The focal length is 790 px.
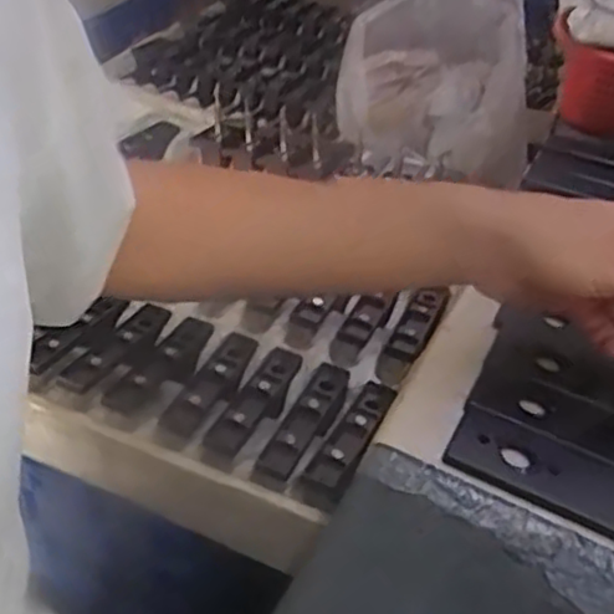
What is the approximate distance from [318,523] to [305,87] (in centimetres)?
114.6

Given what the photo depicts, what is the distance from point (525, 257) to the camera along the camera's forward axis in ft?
1.53

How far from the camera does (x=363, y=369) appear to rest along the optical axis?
76.1 centimetres

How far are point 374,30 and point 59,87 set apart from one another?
106.7 centimetres

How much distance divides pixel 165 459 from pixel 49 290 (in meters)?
0.25

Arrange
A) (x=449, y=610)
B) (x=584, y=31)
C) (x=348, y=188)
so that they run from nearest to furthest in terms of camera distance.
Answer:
(x=449, y=610)
(x=348, y=188)
(x=584, y=31)

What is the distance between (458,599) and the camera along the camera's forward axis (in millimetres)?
419

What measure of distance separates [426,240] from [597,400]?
0.17 metres

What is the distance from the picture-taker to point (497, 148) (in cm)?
128.3

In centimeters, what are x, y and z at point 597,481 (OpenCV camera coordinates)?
(17.1, 10.5, 48.2)

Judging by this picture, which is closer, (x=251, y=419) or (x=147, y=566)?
(x=251, y=419)

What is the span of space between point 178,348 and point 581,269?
1.282ft

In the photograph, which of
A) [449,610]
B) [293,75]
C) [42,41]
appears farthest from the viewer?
[293,75]

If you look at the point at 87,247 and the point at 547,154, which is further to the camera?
the point at 547,154

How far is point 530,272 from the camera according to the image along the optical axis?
18.51 inches

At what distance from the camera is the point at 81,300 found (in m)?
0.46

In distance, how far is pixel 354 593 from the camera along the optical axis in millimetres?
402

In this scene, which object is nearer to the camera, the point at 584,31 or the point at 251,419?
the point at 251,419

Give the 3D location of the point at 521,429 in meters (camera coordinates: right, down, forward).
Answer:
(0.132, 0.078, 0.505)

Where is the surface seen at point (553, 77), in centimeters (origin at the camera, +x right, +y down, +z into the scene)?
(64.9, -60.4, 226.0)

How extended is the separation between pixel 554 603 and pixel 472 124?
3.202 feet

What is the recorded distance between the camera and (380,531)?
0.45 meters

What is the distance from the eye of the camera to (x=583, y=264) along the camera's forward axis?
18.33 inches
